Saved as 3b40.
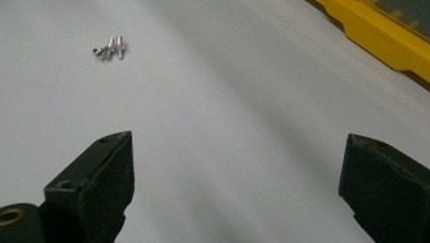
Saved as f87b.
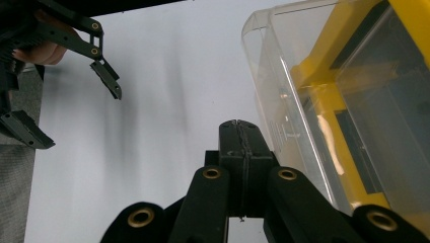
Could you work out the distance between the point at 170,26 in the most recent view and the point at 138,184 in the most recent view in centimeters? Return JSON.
{"answer_cm": 25.9}
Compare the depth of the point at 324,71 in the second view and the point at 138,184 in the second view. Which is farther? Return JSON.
{"answer": "point at 138,184 in the second view"}
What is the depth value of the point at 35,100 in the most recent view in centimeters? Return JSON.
{"answer_cm": 33.1}
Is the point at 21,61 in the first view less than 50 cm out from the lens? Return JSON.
{"answer": true}
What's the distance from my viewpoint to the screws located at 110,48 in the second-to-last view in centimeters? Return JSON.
{"answer_cm": 24.2}
